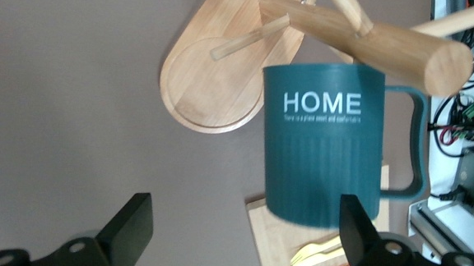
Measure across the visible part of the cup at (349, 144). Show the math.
Actual size ≈ 10.8 cm
Endpoints: (265, 146), (423, 144)
Apparent size = sqrt((423 - 265)^2 + (146 - 144)^2) = 158 px
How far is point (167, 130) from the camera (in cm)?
41.7
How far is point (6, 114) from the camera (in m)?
0.359
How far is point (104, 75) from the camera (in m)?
0.373
